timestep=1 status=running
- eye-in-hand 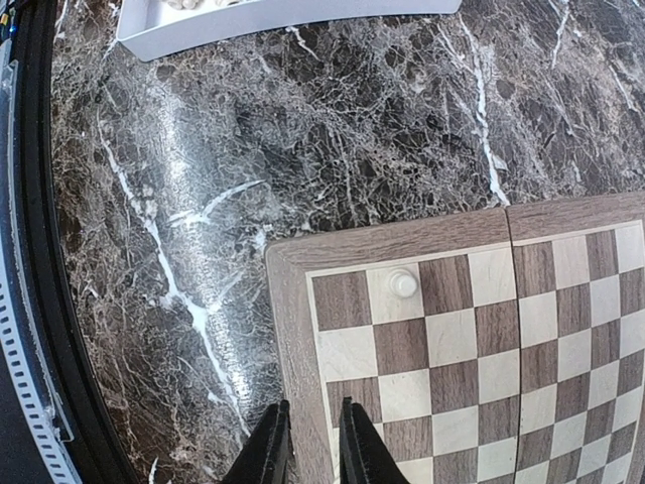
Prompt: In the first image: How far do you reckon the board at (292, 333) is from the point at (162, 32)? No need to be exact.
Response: about 9in

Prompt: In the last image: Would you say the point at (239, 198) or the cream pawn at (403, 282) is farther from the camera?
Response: the point at (239, 198)

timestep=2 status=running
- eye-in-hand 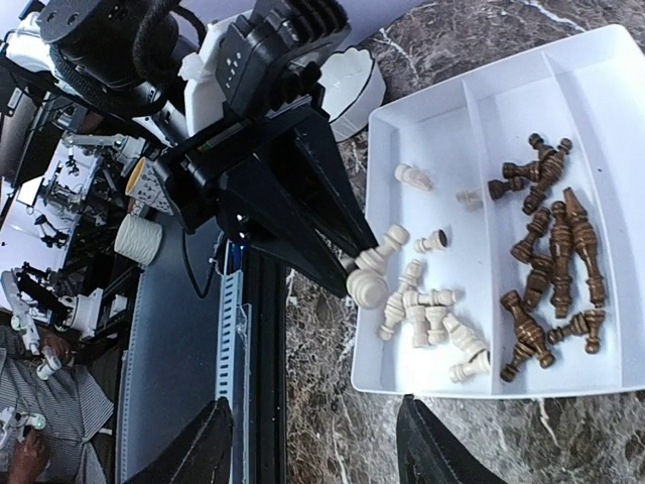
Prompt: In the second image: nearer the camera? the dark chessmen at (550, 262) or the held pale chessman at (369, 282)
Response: the held pale chessman

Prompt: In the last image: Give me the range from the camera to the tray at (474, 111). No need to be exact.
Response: about 11in

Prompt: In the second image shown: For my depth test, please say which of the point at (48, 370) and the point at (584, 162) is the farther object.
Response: the point at (48, 370)

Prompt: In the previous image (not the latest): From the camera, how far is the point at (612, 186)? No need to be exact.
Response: about 8in

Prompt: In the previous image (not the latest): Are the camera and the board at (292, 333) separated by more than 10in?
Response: no

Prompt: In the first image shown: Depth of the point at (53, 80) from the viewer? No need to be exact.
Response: about 10in

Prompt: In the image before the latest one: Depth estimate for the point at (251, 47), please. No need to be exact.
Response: about 9in

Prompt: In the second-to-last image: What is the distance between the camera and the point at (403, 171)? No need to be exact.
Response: about 8in

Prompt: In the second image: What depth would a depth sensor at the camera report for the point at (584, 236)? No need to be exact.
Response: about 7in

